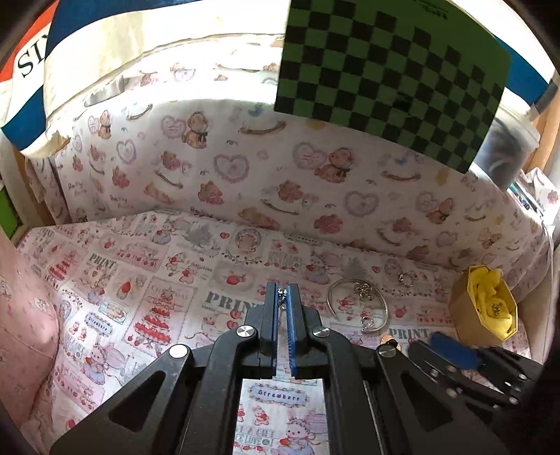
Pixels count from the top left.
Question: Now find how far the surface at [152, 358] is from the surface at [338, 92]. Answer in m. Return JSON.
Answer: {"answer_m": 0.241}

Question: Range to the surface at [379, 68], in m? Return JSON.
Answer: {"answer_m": 0.095}

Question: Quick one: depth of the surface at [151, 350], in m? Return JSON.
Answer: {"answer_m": 0.134}

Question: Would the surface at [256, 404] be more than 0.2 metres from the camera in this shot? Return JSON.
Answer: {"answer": false}

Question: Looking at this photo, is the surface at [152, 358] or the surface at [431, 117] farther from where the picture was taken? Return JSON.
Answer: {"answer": "surface at [152, 358]"}

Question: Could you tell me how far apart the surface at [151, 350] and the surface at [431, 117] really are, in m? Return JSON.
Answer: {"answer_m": 0.281}

